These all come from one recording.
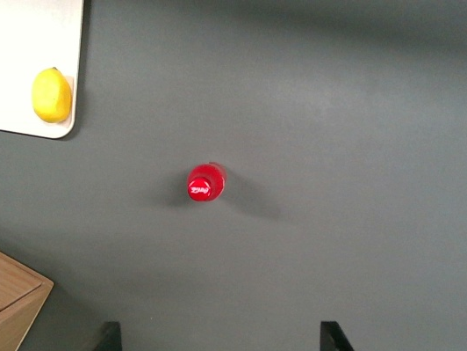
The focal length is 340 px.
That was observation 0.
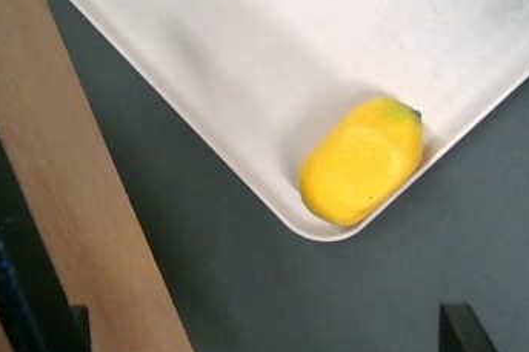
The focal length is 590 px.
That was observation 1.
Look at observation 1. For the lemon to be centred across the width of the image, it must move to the left.
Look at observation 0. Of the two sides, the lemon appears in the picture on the left.
